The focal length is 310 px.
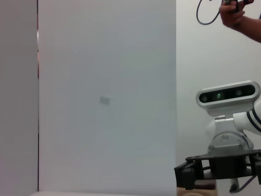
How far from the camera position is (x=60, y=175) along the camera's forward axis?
3.052 ft

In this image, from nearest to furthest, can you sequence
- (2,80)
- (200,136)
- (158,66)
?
(2,80)
(158,66)
(200,136)

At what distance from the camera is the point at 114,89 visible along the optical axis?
90.3cm

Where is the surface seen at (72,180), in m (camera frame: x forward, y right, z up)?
(0.925, -0.174, -0.245)

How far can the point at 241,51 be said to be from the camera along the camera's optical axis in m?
1.69

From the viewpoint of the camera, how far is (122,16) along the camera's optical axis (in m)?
0.90

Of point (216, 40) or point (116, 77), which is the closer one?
point (116, 77)

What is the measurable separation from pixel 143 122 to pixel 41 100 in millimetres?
313

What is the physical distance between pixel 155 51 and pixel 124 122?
0.22 meters

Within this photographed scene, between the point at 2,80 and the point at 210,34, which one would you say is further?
the point at 210,34

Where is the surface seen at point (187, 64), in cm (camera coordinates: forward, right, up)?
(172.8, 31.4, 18.7)

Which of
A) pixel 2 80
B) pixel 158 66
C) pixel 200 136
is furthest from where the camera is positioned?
pixel 200 136

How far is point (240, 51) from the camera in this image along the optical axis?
168.9 centimetres

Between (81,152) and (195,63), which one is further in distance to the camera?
(195,63)

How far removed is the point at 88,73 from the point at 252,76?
1.09 meters

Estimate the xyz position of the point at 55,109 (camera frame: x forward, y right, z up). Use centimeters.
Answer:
(93.0, -22.5, -3.4)

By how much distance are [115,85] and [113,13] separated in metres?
0.20

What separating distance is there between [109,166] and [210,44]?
106.5cm

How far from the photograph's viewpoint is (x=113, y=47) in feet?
2.96

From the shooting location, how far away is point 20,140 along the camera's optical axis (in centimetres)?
84.3

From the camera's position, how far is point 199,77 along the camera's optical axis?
1.72m

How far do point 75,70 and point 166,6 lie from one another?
31.7 cm

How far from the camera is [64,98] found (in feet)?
3.04
